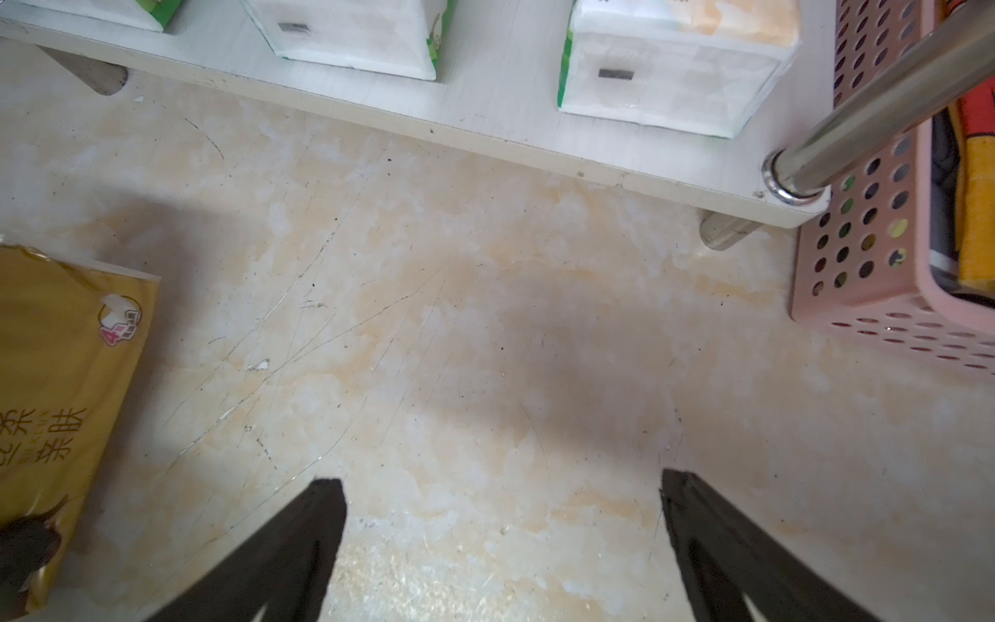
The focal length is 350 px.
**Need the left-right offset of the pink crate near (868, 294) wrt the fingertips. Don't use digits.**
eighteen centimetres right

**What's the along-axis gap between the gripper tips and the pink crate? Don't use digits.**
ten centimetres

